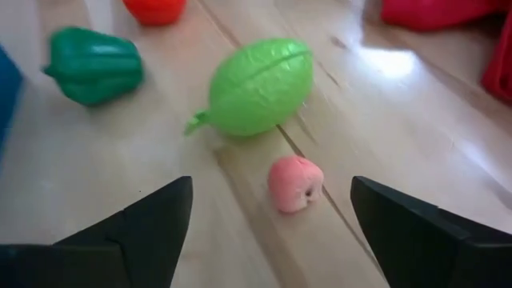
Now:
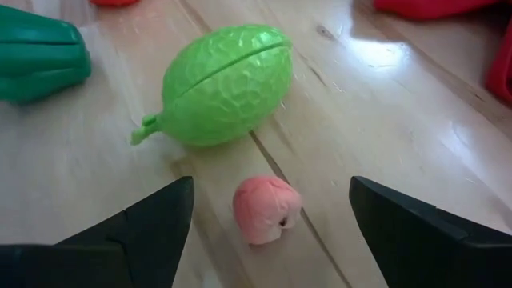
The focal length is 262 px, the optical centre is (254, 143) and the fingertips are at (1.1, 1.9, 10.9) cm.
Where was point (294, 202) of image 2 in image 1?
[318, 175]
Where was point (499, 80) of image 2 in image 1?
[493, 78]
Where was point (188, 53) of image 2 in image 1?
[232, 60]
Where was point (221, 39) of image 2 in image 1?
[257, 49]
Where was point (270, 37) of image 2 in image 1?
[295, 47]
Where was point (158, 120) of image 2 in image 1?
[208, 113]
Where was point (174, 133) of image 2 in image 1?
[220, 124]
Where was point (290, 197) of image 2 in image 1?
[314, 171]
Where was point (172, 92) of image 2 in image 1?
[221, 90]
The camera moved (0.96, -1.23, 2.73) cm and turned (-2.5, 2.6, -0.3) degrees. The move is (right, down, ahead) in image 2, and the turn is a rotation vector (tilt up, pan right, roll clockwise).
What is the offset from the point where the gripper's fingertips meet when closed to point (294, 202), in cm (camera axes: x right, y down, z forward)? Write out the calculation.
Same point in image 1: (318, 175)
Lens distortion: small
Without the rotation = (318, 175) rotated by (2.5, -2.6, 0.3) degrees = (305, 163)
Disparity in y = 163 - 202 = -39 px
Pixels from centre = 163 - 143 = 20 px
Depth = (focal length * move down - pixels from centre * move ahead) / disparity = (262 * (-1.23) - 20 * 2.73) / (-39) = (-322.26 - 54.6) / (-39) = -376.86 / (-39) = 9.7 cm
Right of the camera = (x - centre x) * depth / focal length = (294 - 254) * 9.7 / 262 = 1.5 cm
Down from the camera = (y - centre y) * depth / focal length = (202 - 143) * 9.7 / 262 = 2.2 cm
Offset = (right, down, depth) - fingertips = (1.5, 2.2, 9.7) - (1.1, 1.9, 10.9) = (0.4, 0.3, -1.2) cm
Would closing now pinch that exact spot? yes
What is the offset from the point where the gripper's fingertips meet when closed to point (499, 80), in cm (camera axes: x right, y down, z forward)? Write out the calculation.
Same point in image 1: (493, 78)
Lens distortion: small
Without the rotation = (493, 78) rotated by (2.5, -2.6, 0.3) degrees = (475, 70)
Disparity in x = 475 - 499 = -24 px
Pixels from centre = 475 - 254 = 221 px
Depth = (focal length * move right - pixels from centre * move ahead) / disparity = (262 * 0.96 - 221 * 2.73) / (-24) = (251.52 - 603.33) / (-24) = -351.81 / (-24) = 14.7 cm
Right of the camera: about 13.9 cm
Down from the camera: about -3.6 cm
Offset = (right, down, depth) - fingertips = (13.9, -3.6, 14.7) - (1.1, 1.9, 10.9) = (12.8, -5.5, 3.8) cm
Would closing now pinch that exact spot? no
